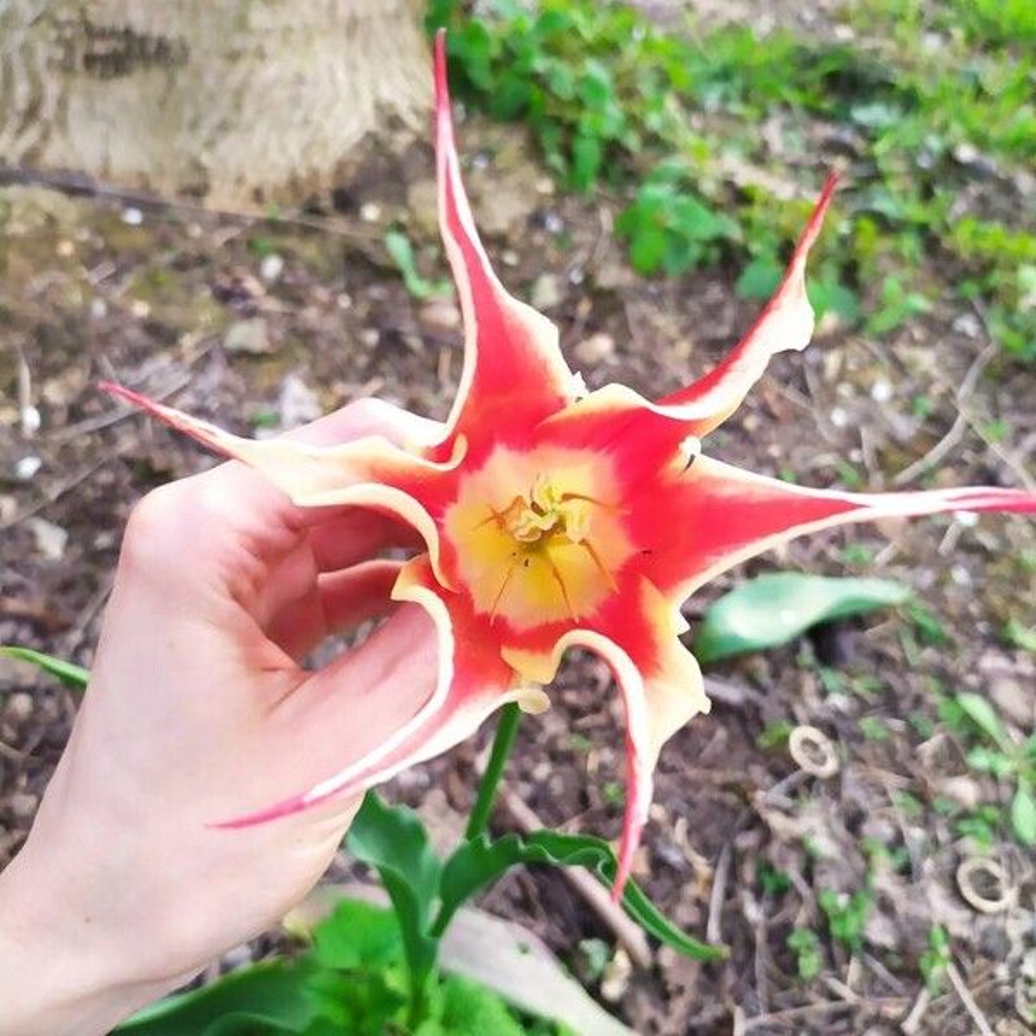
How much is the width of the dry stick seen at <586, 888>?
0.7 centimeters
Is the yellow flower center seen at <539, 534> more than 7 centimeters wide, edge to edge?
(a) Yes
(b) No
(b)
depth from camera for the green leaf seen at <560, 855>
(a) 29.5 centimeters
(b) 42.5 centimeters
(b)
